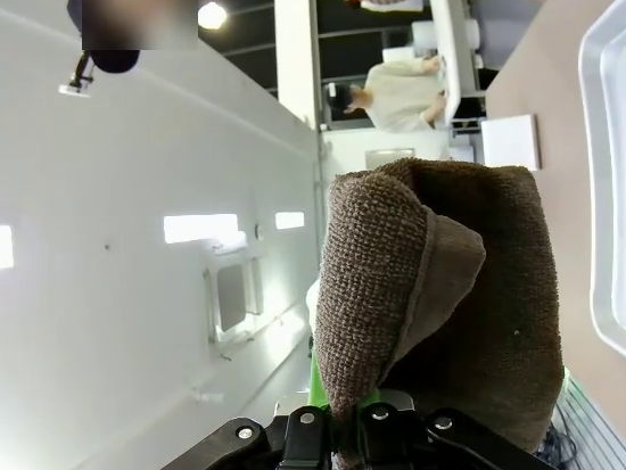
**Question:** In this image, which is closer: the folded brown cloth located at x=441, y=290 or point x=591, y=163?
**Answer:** The folded brown cloth located at x=441, y=290 is in front.

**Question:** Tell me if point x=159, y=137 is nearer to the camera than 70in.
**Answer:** no

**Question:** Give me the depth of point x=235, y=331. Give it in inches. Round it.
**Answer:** 135in or so.

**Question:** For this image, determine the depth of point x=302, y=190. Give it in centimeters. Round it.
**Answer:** Its depth is about 539cm.

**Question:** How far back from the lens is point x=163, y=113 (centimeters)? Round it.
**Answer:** 265cm, roughly.

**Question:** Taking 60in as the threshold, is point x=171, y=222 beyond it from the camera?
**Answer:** yes

